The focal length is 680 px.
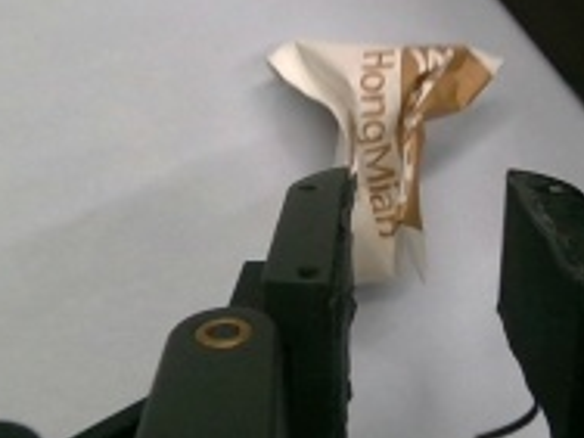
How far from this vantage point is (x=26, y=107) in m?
0.139

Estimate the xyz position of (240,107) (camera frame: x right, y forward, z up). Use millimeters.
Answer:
(-10, 143, 24)

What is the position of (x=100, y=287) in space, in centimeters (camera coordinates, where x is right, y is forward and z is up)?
(-3.5, 13.1, -1.3)

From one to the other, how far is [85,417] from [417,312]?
0.209ft

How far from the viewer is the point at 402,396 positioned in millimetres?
129

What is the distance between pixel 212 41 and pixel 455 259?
0.069 m

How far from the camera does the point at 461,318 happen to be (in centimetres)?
13.3

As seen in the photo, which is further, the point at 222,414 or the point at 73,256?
the point at 73,256

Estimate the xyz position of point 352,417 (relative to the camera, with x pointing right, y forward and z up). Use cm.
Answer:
(1.2, 12.7, -3.7)

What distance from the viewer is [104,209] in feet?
0.443

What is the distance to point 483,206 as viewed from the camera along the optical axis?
140mm

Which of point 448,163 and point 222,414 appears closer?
point 222,414

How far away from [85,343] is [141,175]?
0.109 feet

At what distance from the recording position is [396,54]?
0.405 feet

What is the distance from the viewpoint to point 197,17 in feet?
0.483

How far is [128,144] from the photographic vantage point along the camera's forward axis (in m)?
0.139

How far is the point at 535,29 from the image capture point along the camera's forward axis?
0.145 meters

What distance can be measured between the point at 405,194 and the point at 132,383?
0.060m

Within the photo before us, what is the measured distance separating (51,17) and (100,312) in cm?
6.3

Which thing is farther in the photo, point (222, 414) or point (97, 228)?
point (97, 228)

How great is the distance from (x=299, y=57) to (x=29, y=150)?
56mm
